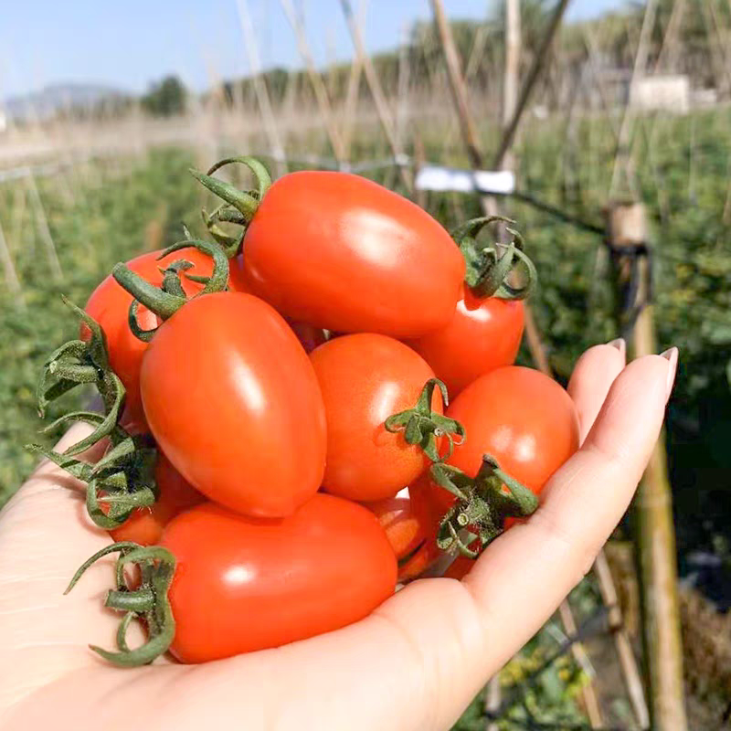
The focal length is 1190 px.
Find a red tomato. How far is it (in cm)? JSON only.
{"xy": [274, 577], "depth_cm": 23.8}
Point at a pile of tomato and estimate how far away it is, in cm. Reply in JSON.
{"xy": [303, 413], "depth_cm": 23.9}
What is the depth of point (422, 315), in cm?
26.6
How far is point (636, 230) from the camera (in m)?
0.317
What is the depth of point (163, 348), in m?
0.234
